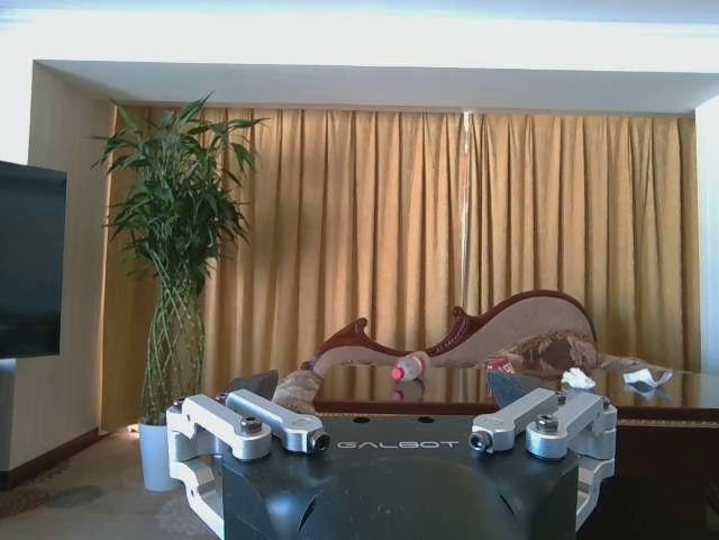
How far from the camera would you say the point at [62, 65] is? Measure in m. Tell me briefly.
The point at [62, 65] is at a depth of 2.47 m.

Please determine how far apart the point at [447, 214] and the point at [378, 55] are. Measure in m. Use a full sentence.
The point at [378, 55] lies at a distance from the point at [447, 214] of about 1.20 m.

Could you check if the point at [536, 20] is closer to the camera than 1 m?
No

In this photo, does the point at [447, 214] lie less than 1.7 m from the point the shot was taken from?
No

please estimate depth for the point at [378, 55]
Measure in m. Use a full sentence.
From the lens, the point at [378, 55] is about 2.37 m away.

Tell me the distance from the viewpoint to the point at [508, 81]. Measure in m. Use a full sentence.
The estimated depth of the point at [508, 81] from the camera is 2.53 m.

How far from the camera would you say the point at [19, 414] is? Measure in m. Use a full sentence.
From where the picture was taken, the point at [19, 414] is about 2.36 m away.

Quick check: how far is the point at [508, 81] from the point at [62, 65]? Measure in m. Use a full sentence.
The direct distance between the point at [508, 81] and the point at [62, 65] works out to 2.52 m.

